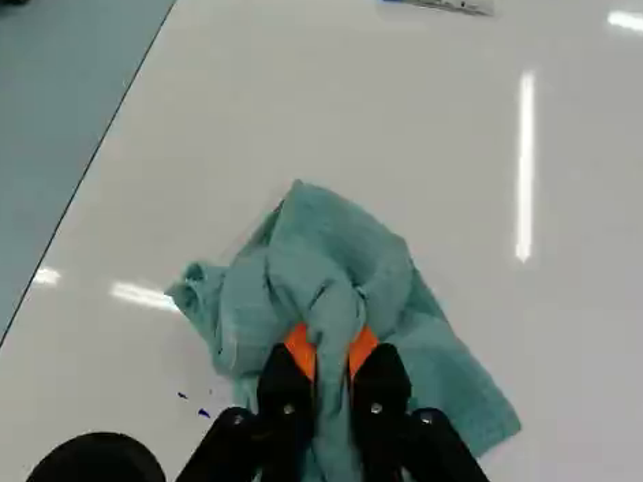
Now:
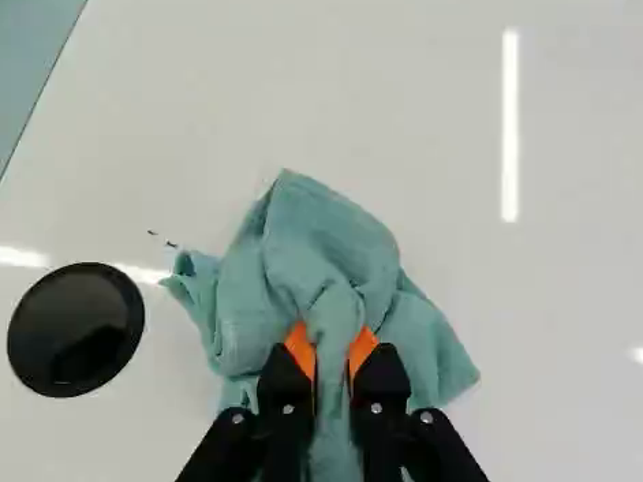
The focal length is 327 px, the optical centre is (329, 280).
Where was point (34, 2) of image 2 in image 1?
[68, 34]
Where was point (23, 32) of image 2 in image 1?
[55, 63]
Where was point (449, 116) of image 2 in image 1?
[529, 251]
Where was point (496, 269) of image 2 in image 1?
[593, 458]
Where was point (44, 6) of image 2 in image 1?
[77, 39]
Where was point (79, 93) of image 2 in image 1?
[111, 205]
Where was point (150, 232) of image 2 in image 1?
[183, 393]
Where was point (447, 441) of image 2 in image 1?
on the gripper
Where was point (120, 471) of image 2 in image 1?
out of view
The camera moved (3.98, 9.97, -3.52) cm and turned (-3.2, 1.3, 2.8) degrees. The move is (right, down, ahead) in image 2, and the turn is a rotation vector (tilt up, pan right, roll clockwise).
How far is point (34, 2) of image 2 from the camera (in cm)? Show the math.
Same point in image 1: (68, 34)
Lens distortion: too large to triangulate
Estimated depth ≈ 126.9 cm
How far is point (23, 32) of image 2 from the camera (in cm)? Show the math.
Same point in image 1: (55, 63)
Lens distortion: too large to triangulate
Estimated depth ≈ 121.9 cm
